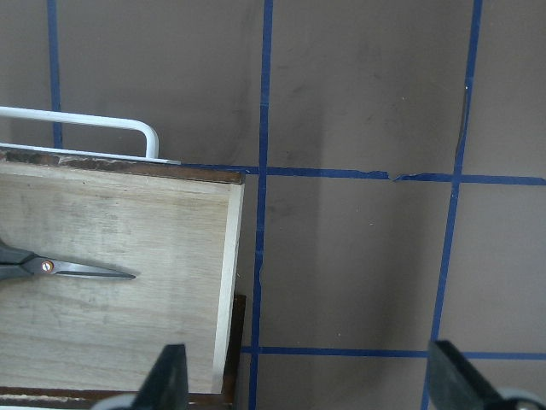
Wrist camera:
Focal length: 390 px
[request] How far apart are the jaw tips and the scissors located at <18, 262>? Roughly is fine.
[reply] roughly 32cm
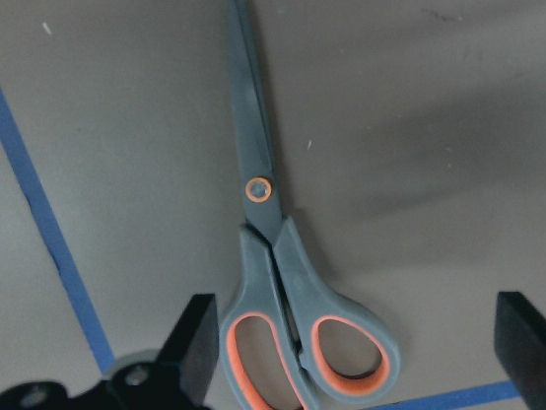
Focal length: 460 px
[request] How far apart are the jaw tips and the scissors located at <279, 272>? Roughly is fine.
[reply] roughly 5cm
